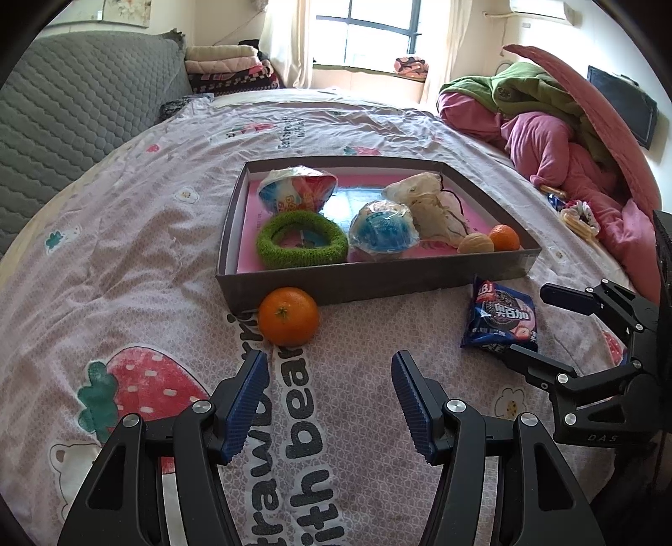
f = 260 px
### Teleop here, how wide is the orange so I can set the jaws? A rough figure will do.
39 mm

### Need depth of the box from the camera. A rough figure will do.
181 mm

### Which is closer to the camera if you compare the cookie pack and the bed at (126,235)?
The cookie pack

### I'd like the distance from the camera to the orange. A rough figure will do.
150 mm

